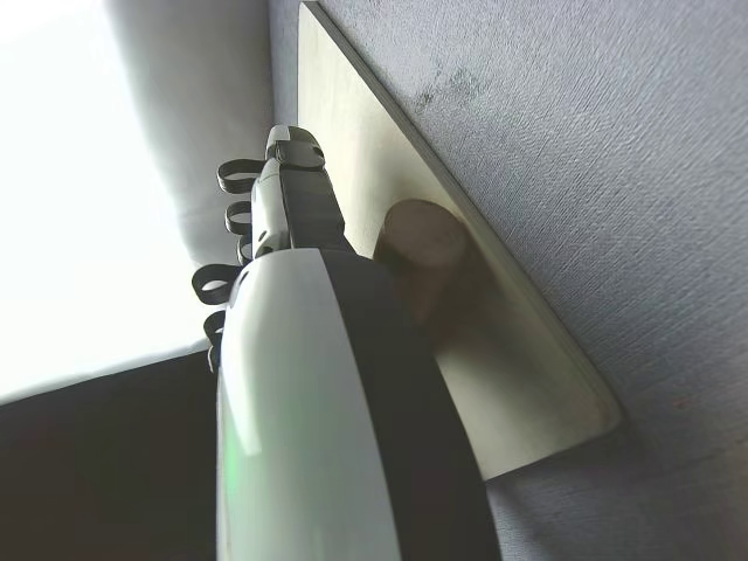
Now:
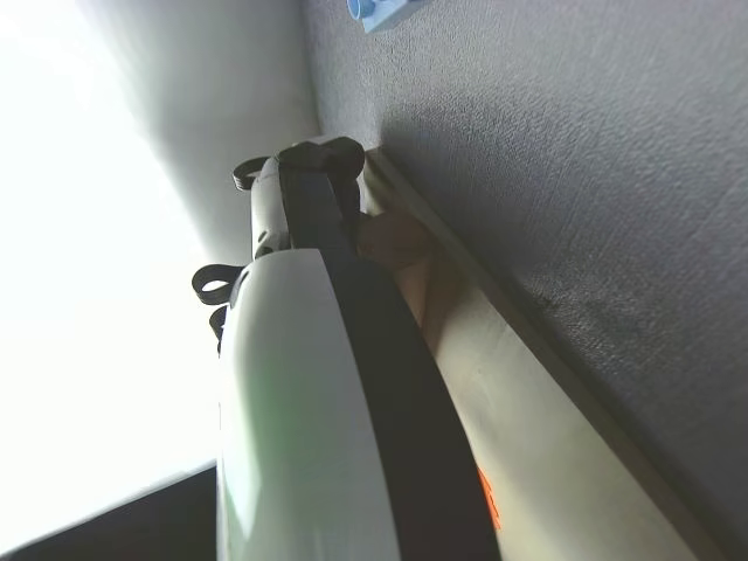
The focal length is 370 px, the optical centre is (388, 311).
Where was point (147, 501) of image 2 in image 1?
[43, 404]
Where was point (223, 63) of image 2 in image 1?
out of view
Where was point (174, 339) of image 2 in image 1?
[91, 211]
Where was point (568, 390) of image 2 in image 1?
[433, 170]
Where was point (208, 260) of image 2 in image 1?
[138, 123]
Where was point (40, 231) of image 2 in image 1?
out of view
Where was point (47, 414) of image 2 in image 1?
out of view
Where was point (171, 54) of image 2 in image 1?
out of view
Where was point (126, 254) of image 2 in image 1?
[49, 95]
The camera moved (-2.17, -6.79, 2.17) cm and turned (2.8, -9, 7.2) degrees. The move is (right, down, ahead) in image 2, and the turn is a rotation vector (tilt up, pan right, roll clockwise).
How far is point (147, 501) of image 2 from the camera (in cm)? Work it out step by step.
In image 1: (43, 404)
Lens distortion: too large to triangulate
Estimated depth ≈ 50.4 cm
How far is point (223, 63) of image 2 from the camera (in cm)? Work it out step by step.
In image 1: out of view, so can't triangulate
Estimated depth ≈ 20.0 cm
